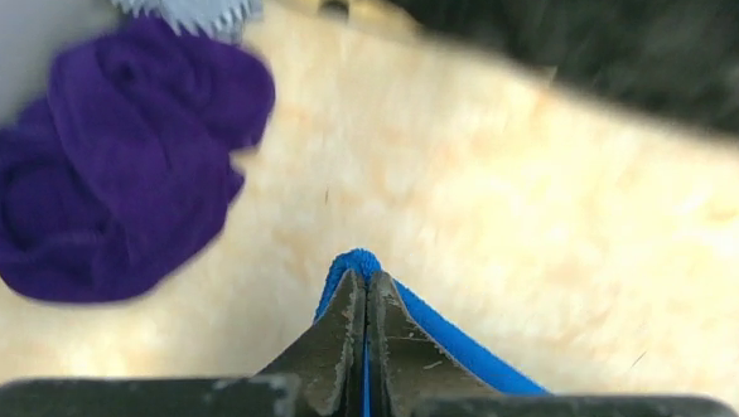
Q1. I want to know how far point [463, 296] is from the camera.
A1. ~17.5 in

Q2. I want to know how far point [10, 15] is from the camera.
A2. ~15.3 in

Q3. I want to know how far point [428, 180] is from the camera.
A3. ~18.5 in

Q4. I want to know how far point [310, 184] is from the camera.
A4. ~17.8 in

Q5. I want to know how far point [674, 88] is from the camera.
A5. ~18.1 in

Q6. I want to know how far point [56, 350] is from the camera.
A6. ~15.0 in

